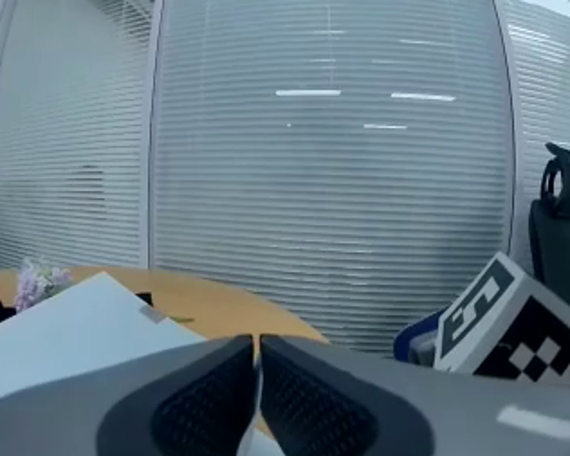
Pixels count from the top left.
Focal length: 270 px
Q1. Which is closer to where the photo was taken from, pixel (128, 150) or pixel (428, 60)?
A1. pixel (428, 60)

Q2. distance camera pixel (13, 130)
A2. 79.9 cm

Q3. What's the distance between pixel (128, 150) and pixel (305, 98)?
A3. 56.7 cm

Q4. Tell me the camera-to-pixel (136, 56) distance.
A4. 71.1 cm

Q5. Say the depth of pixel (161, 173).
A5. 76.4 cm

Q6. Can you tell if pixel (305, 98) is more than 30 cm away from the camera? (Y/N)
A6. Y

